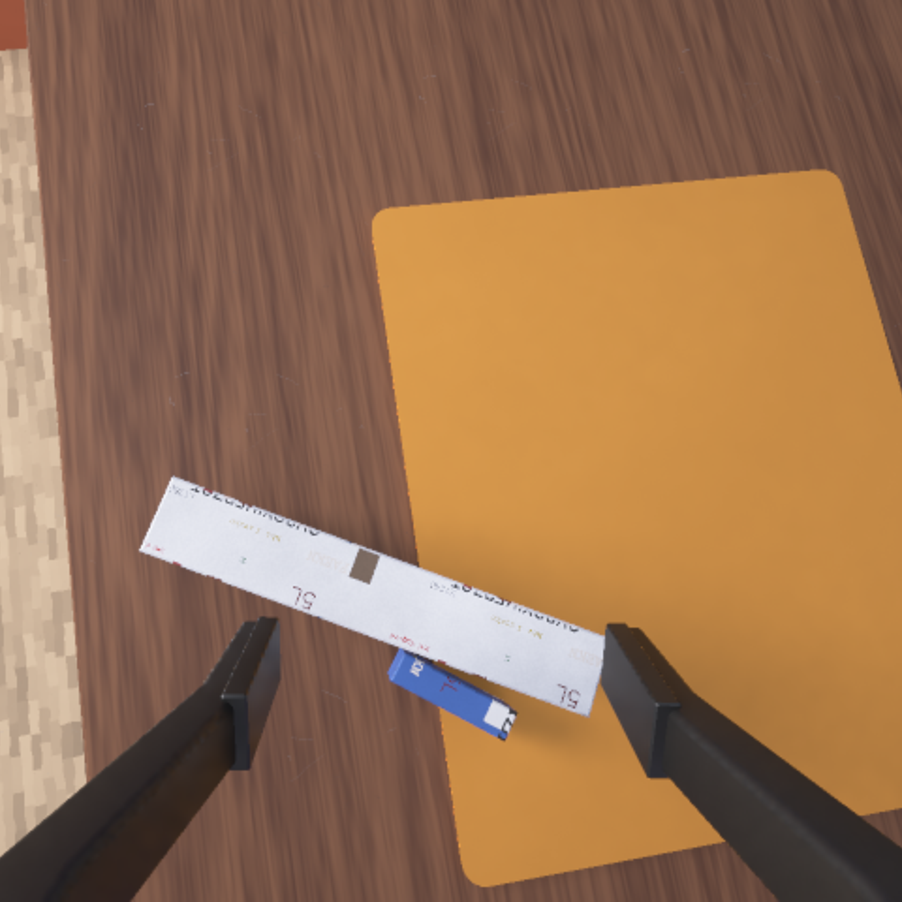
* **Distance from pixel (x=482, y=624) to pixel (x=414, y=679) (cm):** 8 centimeters
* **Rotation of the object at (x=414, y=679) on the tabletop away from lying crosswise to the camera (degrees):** 27 deg
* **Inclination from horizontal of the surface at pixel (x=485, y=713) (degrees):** 0 deg
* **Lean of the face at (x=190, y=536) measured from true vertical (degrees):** 90 deg
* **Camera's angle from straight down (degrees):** 14 deg
